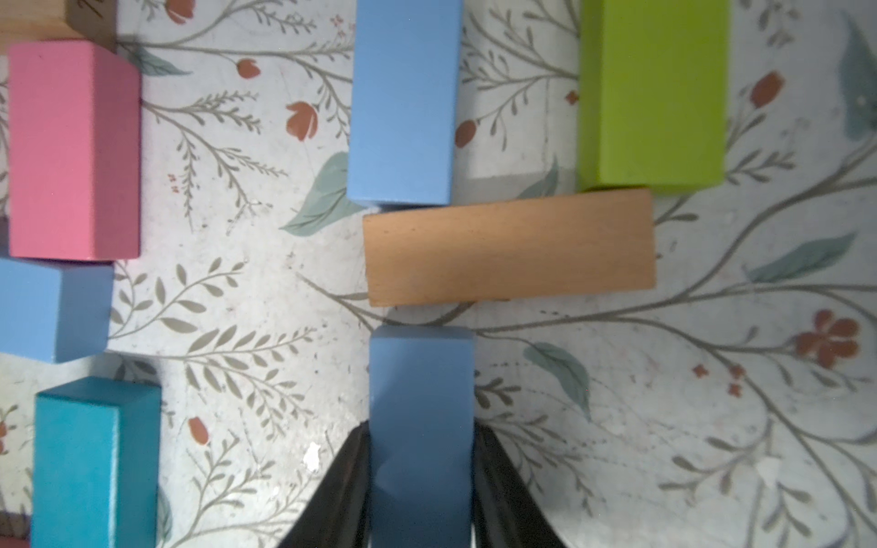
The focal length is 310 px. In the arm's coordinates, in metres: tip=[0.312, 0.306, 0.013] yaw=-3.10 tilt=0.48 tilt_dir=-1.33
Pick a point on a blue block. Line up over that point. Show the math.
Blue block: pixel (421, 364)
Going straight down, the gripper lands at: (427, 443)
Gap right in the picture: about -0.001 m
Gap up in the picture: about 0.027 m
Picture right, in the arm's axes = (cos(yaw), sin(yaw)) = (cos(-3.10), sin(-3.10)) = (-0.999, -0.042)
Picture up, in the arm's axes = (-sin(yaw), cos(yaw)) = (0.042, -0.999)
Move = gap right * picture right + gap up * picture up = -0.001 * (-0.999, -0.042) + 0.027 * (0.042, -0.999) = (0.002, -0.027) m
Target = tip + move = (0.312, 0.306) + (0.002, -0.027) = (0.314, 0.279) m
Distance to move = sqrt(0.002^2 + (-0.027)^2) = 0.027 m
Lined up before moving (within 0.02 m)? 0.027 >= 0.02, so no
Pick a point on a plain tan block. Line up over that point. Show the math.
Plain tan block: pixel (564, 244)
Going straight down, the gripper lands at: (427, 443)
Gap right in the picture: about 0.036 m
Gap up in the picture: about 0.058 m
Picture right, in the arm's axes = (cos(yaw), sin(yaw)) = (cos(-3.10), sin(-3.10)) = (-0.999, -0.042)
Picture up, in the arm's axes = (-sin(yaw), cos(yaw)) = (0.042, -0.999)
Move = gap right * picture right + gap up * picture up = 0.036 * (-0.999, -0.042) + 0.058 * (0.042, -0.999) = (-0.034, -0.059) m
Target = tip + move = (0.312, 0.306) + (-0.034, -0.059) = (0.278, 0.247) m
Distance to move = sqrt((-0.034)^2 + (-0.059)^2) = 0.068 m
Lined up before moving (within 0.02 m)? 0.068 >= 0.02, so no
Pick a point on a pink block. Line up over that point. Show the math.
Pink block: pixel (74, 86)
Going straight down, the gripper lands at: (427, 443)
Gap right in the picture: about -0.104 m
Gap up in the picture: about 0.100 m
Picture right, in the arm's axes = (cos(yaw), sin(yaw)) = (cos(-3.10), sin(-3.10)) = (-0.999, -0.042)
Picture up, in the arm's axes = (-sin(yaw), cos(yaw)) = (0.042, -0.999)
Move = gap right * picture right + gap up * picture up = -0.104 * (-0.999, -0.042) + 0.100 * (0.042, -0.999) = (0.108, -0.096) m
Target = tip + move = (0.312, 0.306) + (0.108, -0.096) = (0.420, 0.210) m
Distance to move = sqrt(0.108^2 + (-0.096)^2) = 0.144 m
Lined up before moving (within 0.02 m)? 0.144 >= 0.02, so no
